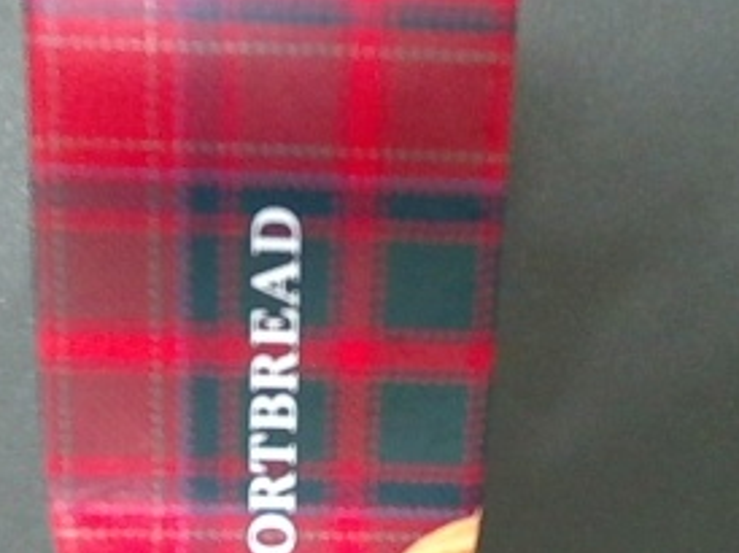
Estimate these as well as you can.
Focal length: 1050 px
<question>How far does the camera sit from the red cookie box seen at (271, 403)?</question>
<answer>About 8.9 centimeters.</answer>
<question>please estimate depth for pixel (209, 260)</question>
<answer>About 8.8 centimeters.</answer>
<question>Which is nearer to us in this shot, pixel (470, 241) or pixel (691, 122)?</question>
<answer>Pixel (470, 241).</answer>
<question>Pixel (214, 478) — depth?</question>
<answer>About 8.9 centimeters.</answer>
